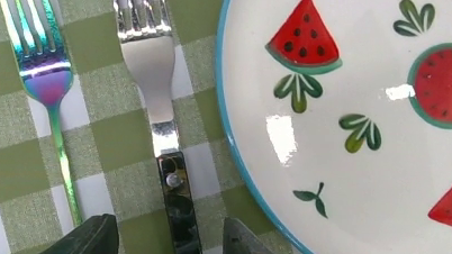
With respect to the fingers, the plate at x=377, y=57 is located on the right.
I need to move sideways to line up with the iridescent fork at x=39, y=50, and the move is 0.061 meters left.
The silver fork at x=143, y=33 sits 0.099 meters from the gripper's fingertips.
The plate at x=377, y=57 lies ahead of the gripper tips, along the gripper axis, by 0.089 meters.
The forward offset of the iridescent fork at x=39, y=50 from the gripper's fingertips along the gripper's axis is 0.088 meters.
